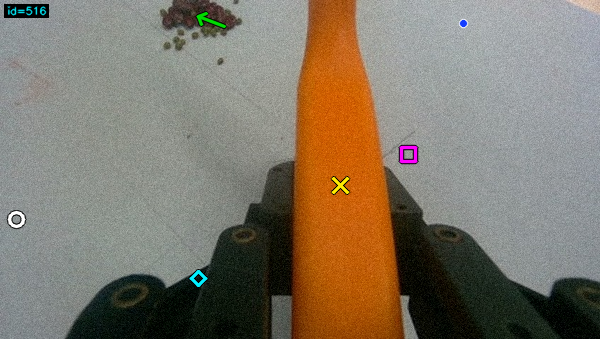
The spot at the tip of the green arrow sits 246 mm from the camera.
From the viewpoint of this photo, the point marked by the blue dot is 270 mm away.
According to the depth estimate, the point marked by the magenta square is 201 mm from the camera.
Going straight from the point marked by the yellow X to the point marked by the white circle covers 186 mm.
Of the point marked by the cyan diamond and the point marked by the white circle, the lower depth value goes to the point marked by the cyan diamond.
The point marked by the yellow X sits 77 mm from the camera.
